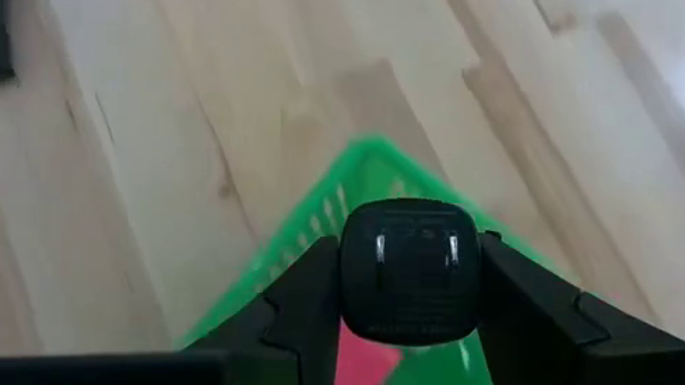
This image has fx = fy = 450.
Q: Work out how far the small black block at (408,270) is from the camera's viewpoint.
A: Approximately 0.089 m
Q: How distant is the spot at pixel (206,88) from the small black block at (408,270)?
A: Approximately 0.157 m
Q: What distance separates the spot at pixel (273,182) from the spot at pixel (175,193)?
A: Approximately 0.041 m
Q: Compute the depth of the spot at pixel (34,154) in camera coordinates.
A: Approximately 0.201 m
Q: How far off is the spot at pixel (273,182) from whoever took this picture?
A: Approximately 0.202 m
